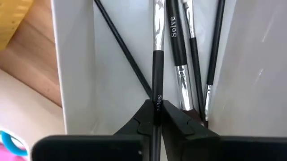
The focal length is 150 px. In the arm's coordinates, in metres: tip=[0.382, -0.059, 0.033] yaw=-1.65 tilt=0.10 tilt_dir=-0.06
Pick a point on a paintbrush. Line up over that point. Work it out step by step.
Paintbrush: pixel (156, 67)
Spot straight below the gripper: (154, 90)
Gap right in the picture ≈ -0.001 m
Gap up in the picture ≈ 0.030 m
Picture right, in the arm's axes = (cos(yaw), sin(yaw)) = (cos(-1.65), sin(-1.65)) = (-0.079, -0.997)
Picture up, in the arm's axes = (-sin(yaw), cos(yaw)) = (0.997, -0.079)
Move = gap right × picture right + gap up × picture up = -0.001 × (-0.079, -0.997) + 0.030 × (0.997, -0.079) = (0.030, -0.001) m
Target = tip + move = (0.382, -0.059) + (0.030, -0.001) = (0.412, -0.060) m
Distance to move = √(0.030² + (-0.001)²) = 0.030 m
Lined up to begin with (within 0.02 m)? 0.030 ≥ 0.02, so no
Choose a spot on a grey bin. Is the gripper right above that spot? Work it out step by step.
Grey bin: pixel (76, 67)
Spot straight below the gripper: (154, 90)
Gap right in the picture ≈ -0.060 m
Gap up in the picture ≈ 0.029 m
Picture right, in the arm's axes = (cos(yaw), sin(yaw)) = (cos(-1.65), sin(-1.65)) = (-0.079, -0.997)
Picture up, in the arm's axes = (-sin(yaw), cos(yaw)) = (0.997, -0.079)
Move = gap right × picture right + gap up × picture up = -0.060 × (-0.079, -0.997) + 0.029 × (0.997, -0.079) = (0.034, 0.058) m
Target = tip + move = (0.382, -0.059) + (0.034, 0.058) = (0.416, -0.001) m
Distance to move = √(0.034² + 0.058²) = 0.067 m
Lined up (within 0.02 m)? 0.067 ≥ 0.02, so no
